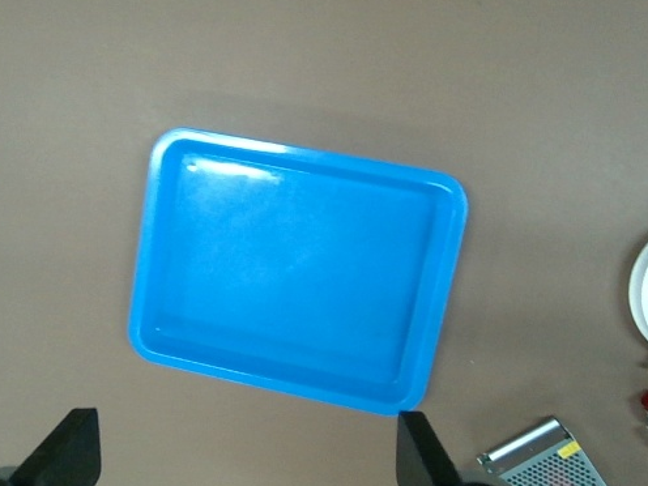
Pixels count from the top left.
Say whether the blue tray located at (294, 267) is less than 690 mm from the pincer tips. Yes
